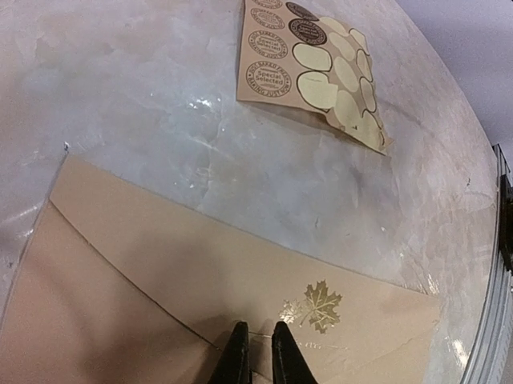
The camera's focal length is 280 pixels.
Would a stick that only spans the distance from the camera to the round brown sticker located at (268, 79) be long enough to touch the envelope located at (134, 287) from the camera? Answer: Yes
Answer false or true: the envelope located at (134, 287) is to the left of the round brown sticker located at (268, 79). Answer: True
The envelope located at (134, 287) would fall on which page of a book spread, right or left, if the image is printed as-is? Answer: Left
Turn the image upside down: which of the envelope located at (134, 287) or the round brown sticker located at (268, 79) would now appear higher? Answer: The envelope
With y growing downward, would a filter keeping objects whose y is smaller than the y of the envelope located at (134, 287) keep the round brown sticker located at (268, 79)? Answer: Yes
